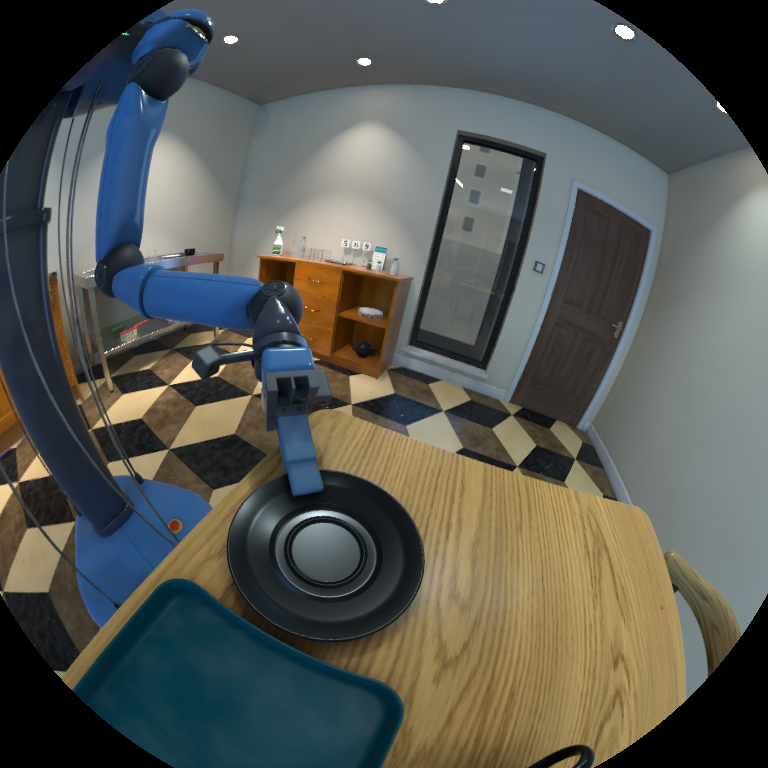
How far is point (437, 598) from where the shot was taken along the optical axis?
165 mm

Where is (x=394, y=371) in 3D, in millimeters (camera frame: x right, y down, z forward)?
(91, -108, 2271)

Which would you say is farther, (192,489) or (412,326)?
(412,326)

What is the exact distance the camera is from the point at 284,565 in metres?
0.161

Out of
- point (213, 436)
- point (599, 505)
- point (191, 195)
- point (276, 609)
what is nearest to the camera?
point (276, 609)

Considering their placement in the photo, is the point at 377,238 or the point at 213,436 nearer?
the point at 213,436

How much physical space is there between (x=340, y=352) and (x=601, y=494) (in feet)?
7.632

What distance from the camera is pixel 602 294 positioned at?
155.0cm

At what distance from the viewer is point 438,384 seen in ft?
7.300

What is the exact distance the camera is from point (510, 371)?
2094 millimetres

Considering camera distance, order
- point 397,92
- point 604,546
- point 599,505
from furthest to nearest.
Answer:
point 397,92 → point 599,505 → point 604,546

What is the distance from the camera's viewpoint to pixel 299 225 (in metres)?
2.132

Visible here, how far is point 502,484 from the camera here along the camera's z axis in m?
0.298

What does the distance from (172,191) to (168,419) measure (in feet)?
6.949

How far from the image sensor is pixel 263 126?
1.698 m

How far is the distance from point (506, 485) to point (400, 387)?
1.750 meters

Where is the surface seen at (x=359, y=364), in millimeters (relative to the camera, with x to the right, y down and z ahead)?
(-193, -154, 2070)

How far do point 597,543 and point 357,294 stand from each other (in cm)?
224.3

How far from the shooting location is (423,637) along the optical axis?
0.133 meters

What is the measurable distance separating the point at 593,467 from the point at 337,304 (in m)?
2.388

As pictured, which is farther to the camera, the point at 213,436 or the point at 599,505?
the point at 213,436

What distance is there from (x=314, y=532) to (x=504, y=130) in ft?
8.518

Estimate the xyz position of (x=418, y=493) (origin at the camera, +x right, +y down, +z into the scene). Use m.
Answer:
(0.037, 0.119, 0.268)
